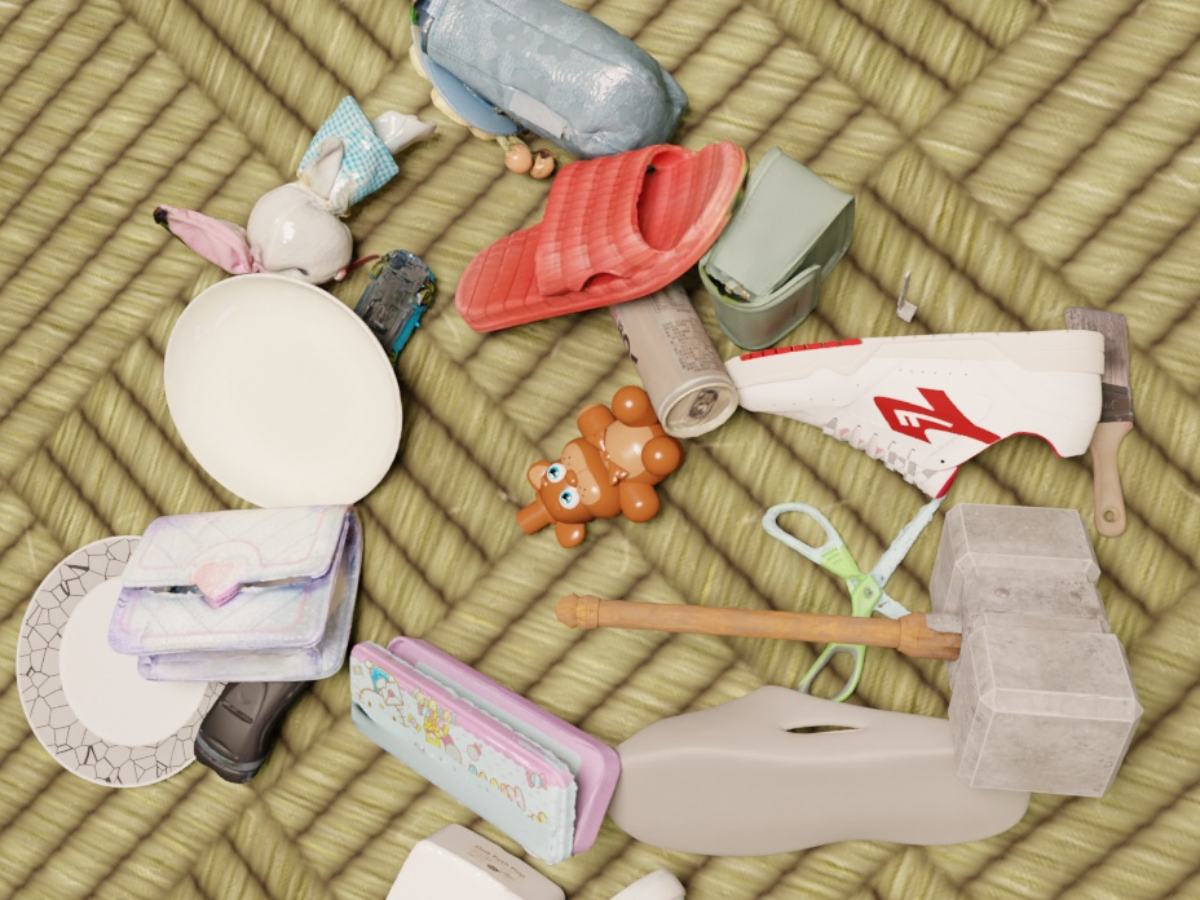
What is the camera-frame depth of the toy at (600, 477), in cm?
81.8
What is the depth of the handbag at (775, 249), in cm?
77.2
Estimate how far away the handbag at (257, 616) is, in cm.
84.3
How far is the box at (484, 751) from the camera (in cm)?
78.6
